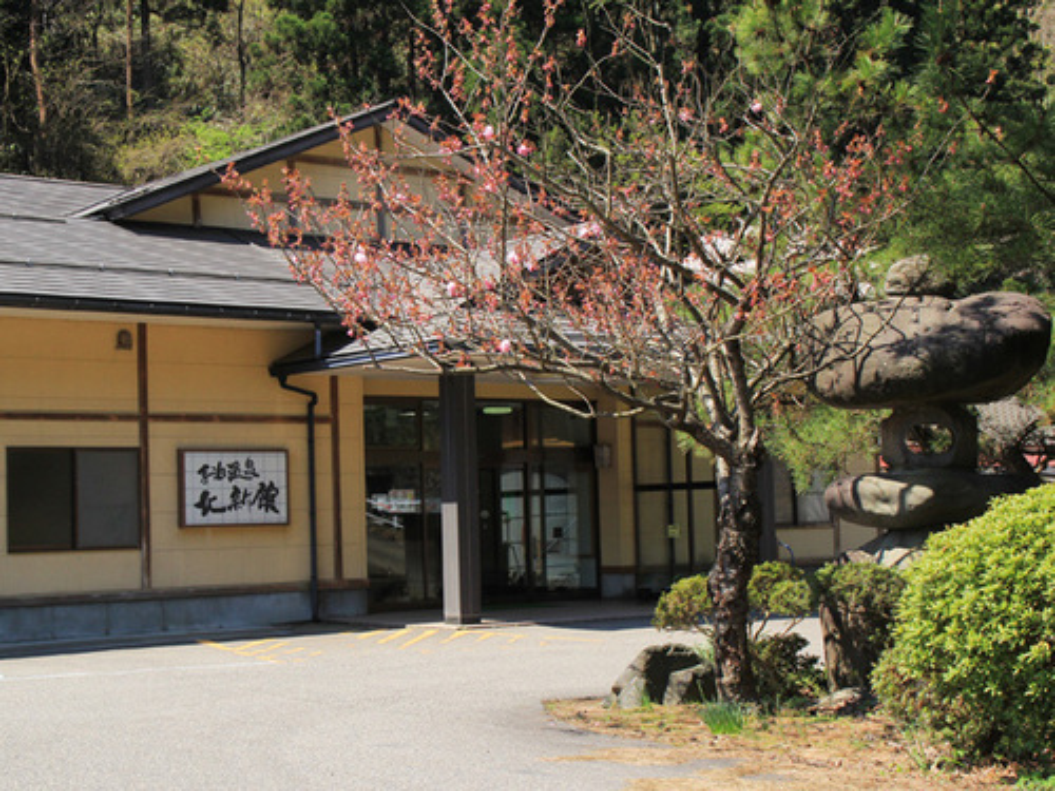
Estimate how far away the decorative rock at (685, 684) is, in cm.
885.5
